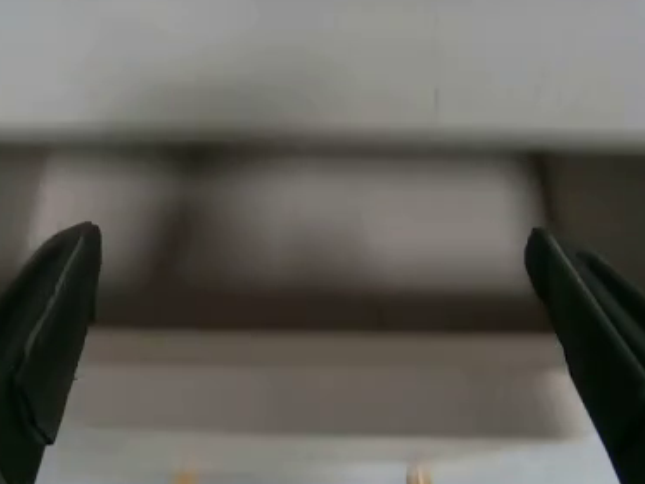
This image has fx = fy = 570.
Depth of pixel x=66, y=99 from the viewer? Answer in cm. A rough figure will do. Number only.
16

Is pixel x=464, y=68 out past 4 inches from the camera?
yes

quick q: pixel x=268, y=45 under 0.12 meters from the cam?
no

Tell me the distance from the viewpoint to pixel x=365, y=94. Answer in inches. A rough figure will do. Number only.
7

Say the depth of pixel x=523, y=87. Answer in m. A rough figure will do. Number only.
0.18

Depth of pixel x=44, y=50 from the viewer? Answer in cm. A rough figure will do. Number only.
15

